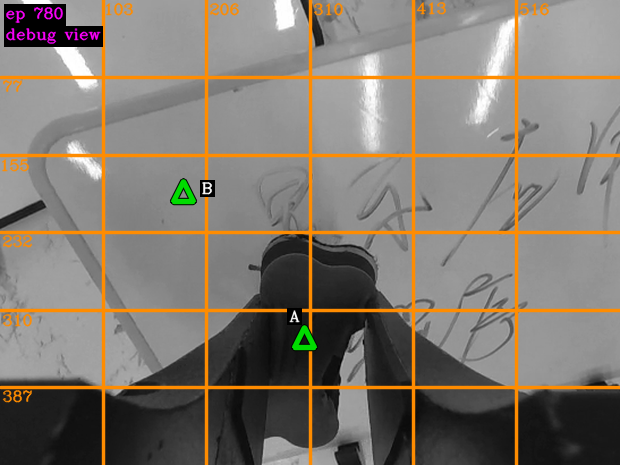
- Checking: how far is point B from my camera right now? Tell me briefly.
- The depth is 174 mm.
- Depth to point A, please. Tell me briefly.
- 132 mm from the camera.
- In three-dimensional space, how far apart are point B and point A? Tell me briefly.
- Around 79 mm.
